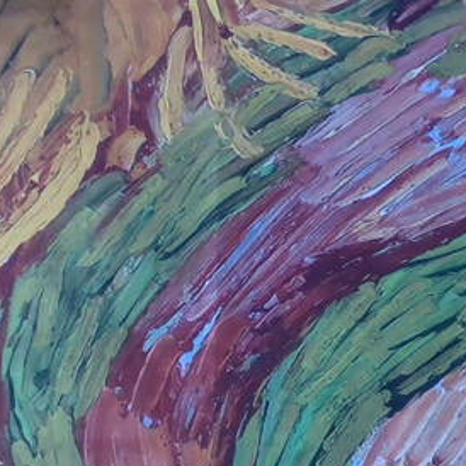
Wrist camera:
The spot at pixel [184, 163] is 0.0 cm above the table.
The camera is 42.0 cm above the table.
